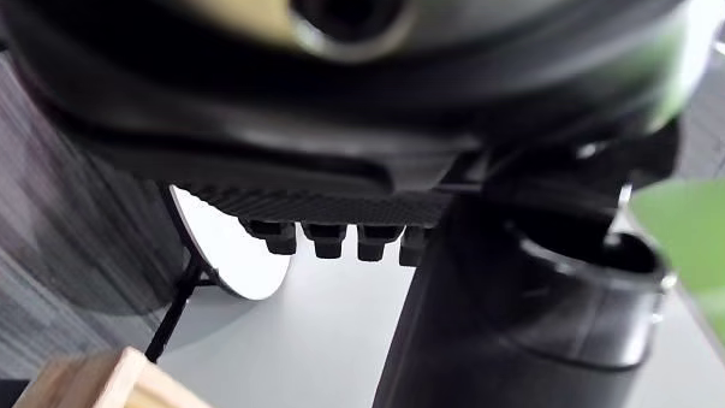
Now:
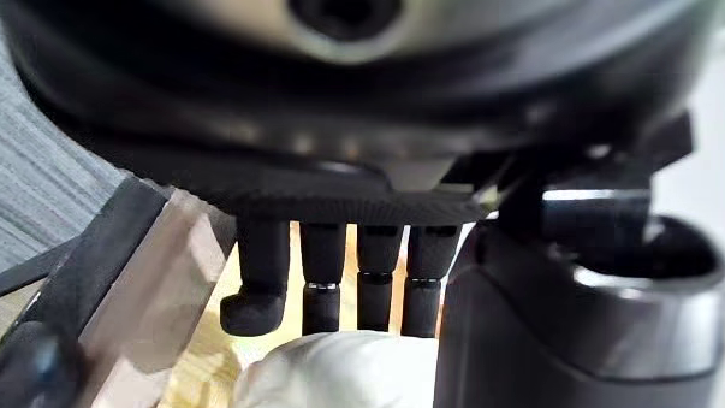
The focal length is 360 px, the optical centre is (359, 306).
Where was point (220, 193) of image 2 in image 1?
on the gripper
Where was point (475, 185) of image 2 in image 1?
on the gripper
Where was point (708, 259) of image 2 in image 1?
on the gripper
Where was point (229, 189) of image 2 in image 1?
on the gripper
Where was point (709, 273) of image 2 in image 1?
on the gripper
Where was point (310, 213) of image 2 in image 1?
on the gripper
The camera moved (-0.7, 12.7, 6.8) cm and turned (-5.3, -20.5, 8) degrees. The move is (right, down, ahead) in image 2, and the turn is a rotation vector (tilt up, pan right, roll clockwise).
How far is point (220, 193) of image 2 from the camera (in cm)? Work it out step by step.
In image 1: it moves with the camera, so can't triangulate
Estimated depth: about 6.7 cm
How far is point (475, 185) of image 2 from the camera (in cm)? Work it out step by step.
In image 1: it moves with the camera, so can't triangulate
Estimated depth: about 5.8 cm
